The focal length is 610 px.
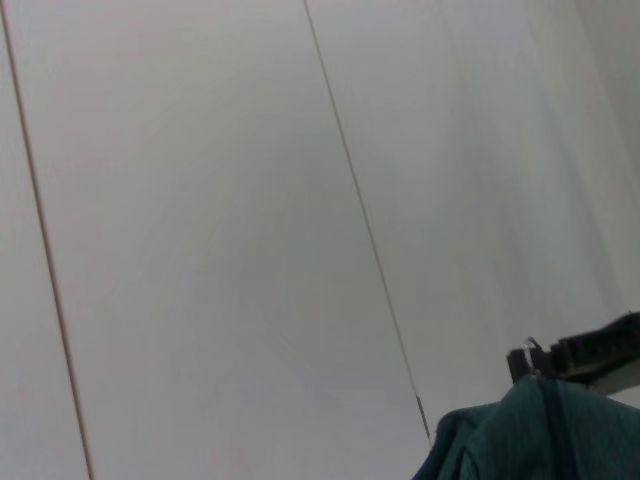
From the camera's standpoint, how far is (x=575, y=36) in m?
1.470

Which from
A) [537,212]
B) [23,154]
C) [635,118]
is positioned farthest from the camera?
[635,118]

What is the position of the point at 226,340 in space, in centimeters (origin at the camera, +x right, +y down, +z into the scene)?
(-7.5, 8.5, 52.8)

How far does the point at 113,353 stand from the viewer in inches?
18.00

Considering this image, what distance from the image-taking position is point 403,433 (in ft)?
2.118

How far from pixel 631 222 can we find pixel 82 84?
122.5cm

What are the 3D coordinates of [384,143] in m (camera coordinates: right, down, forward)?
(0.091, -0.128, 0.782)

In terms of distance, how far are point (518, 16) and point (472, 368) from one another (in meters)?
0.807

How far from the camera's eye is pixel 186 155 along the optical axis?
1.833 feet

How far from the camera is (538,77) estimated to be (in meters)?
1.216

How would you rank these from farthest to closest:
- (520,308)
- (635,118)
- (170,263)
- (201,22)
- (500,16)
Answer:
(635,118), (500,16), (520,308), (201,22), (170,263)

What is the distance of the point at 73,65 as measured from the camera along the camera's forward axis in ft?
1.661

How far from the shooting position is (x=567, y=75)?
52.89 inches

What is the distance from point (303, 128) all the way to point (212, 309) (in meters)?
0.254

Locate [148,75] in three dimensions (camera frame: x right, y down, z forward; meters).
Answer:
(-0.149, -0.152, 0.556)

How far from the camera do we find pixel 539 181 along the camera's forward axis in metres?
1.071

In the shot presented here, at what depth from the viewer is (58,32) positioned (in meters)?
0.507

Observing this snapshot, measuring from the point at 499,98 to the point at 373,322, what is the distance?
579 millimetres

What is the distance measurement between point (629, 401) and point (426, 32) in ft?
2.323

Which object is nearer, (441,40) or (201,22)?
(201,22)

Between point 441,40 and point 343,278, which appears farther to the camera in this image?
point 441,40

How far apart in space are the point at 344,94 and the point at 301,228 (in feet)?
0.701

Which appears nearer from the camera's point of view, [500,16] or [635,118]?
[500,16]
